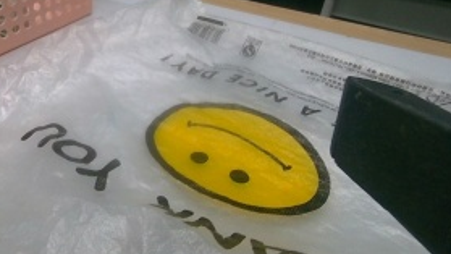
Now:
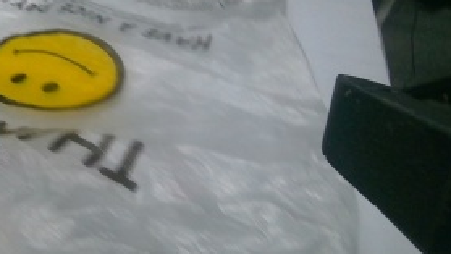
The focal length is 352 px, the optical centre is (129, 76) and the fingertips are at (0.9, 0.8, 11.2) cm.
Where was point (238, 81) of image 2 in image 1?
out of view
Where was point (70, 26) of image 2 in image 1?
[244, 102]
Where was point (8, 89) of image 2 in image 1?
[192, 171]
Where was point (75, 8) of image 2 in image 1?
[246, 81]
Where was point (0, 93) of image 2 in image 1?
[184, 174]
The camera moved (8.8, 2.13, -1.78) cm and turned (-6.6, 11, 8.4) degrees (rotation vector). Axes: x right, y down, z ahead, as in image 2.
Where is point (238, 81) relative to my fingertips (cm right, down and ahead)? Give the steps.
Same point in image 1: out of view, so can't triangulate
Depth by eye ≈ 25.5 cm
Right of the camera = (x - centre x) * depth / focal length = (238 - 129) * 25.5 / 352 = 7.9 cm
Down from the camera = (y - centre y) * depth / focal length = (81 - 76) * 25.5 / 352 = 0.4 cm
Offset = (right, down, depth) - fingertips = (7.9, 0.4, 25.5) - (0.9, 0.8, 11.2) = (7.0, -0.4, 14.3) cm
Between the fingers? no
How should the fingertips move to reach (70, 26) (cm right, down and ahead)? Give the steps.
Same point in image 1: (244, 102)
Lens distortion: small
Corrected for the turn = (244, 102) rotated by (6.6, -11, -8.4) degrees = (173, 50)
Parallax in x = 173 - 70 = 103 px
Pixels from centre = 173 - 129 = 44 px
Depth = (focal length * move right - pixels from centre * move ahead) / parallax = (352 * 8.8 - 44 * (-1.78)) / 103 = (3097.6 - (-78.32)) / 103 = 3175.92 / 103 = 30.8 cm
Right of the camera = (x - centre x) * depth / focal length = (70 - 129) * 30.8 / 352 = -5.2 cm
Down from the camera = (y - centre y) * depth / focal length = (26 - 76) * 30.8 / 352 = -4.4 cm
Offset = (right, down, depth) - fingertips = (-5.2, -4.4, 30.8) - (0.9, 0.8, 11.2) = (-6.1, -5.2, 19.6) cm
Between the fingers? no
